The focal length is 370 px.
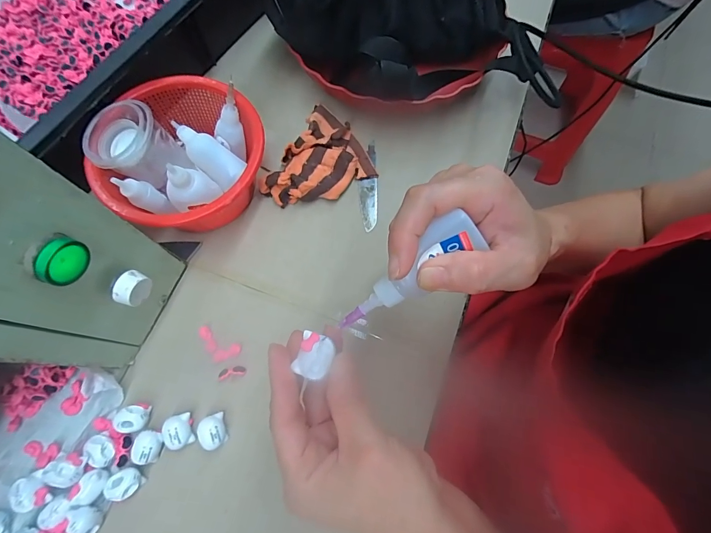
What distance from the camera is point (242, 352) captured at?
1.106 ft

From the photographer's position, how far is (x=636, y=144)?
3.660 feet

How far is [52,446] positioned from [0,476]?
4.1cm

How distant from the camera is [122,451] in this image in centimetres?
30.4

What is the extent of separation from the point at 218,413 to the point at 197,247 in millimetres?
157

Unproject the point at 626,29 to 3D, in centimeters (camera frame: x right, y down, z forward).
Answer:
(54.9, -48.2, 74.2)

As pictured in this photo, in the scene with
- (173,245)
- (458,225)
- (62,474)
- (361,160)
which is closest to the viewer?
(458,225)

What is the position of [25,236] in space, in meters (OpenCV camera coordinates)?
(-0.179, -0.016, 0.198)

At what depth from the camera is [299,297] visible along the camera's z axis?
1.157ft

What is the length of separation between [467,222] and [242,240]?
253mm

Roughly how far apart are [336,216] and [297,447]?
236 mm

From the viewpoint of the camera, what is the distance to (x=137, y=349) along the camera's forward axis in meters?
0.33

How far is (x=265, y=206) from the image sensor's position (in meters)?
0.38

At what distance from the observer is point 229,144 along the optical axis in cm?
35.6

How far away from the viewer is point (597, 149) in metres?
1.14

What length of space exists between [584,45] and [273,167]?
0.82 meters

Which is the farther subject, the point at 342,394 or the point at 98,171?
the point at 98,171

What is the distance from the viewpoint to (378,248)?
371mm

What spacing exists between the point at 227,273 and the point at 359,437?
0.730 ft

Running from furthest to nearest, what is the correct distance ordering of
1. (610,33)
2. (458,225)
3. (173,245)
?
(610,33), (173,245), (458,225)

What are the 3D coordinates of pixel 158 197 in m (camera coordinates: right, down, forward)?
(-0.183, -0.064, 0.339)

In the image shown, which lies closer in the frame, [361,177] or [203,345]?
[203,345]

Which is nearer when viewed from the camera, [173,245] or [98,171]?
[98,171]
